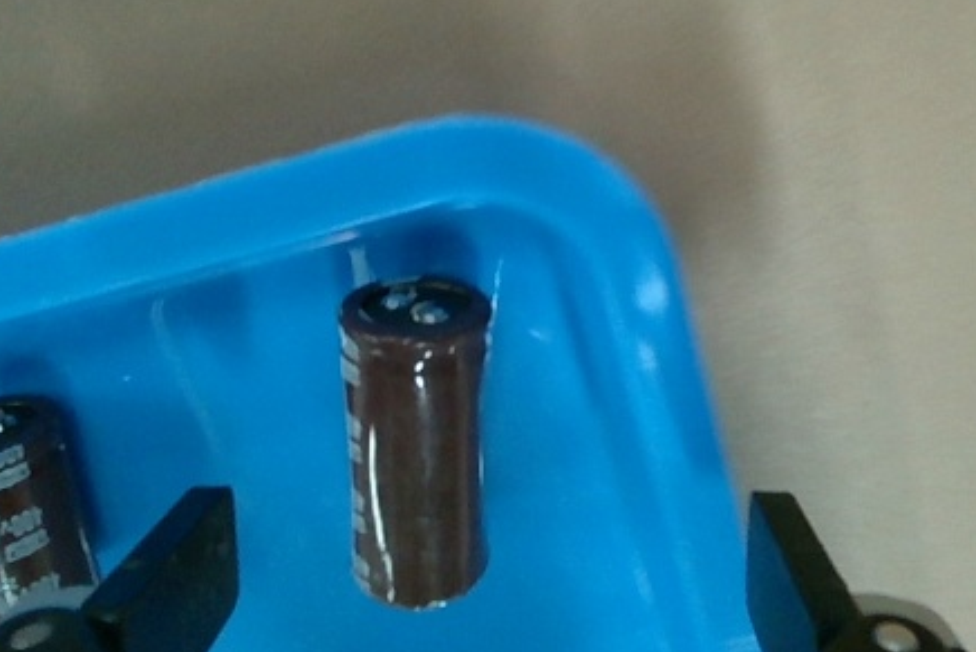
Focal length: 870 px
**Question:** Is the tray at (173,314) beyond where the jaws end up after a 1.4 centimeters advance along their pointing direction?
**Answer:** yep

**Question:** how to center the jaws on the electrolytic capacitor at (413,334)? left or right, up or down, how much
[centimetres]
**Answer:** left 1.3 centimeters, up 4.1 centimeters

**Question:** What would it take, sideways and vertically, for the arm to point at the tray at (173,314)? [centimetres]
**Answer:** left 7.0 centimeters, up 3.8 centimeters

